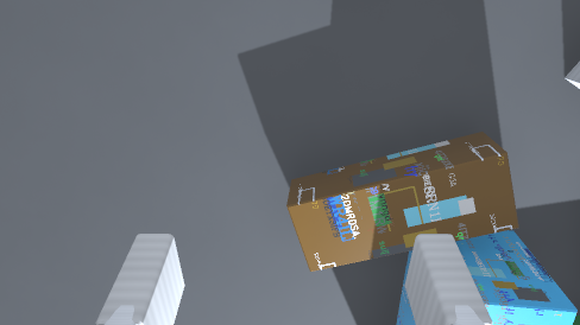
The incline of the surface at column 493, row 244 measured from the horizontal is 90°.
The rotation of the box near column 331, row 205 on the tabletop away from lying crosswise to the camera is 18°.
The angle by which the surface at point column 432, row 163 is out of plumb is 0°.
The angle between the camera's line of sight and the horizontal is 66°.
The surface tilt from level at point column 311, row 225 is 0°.
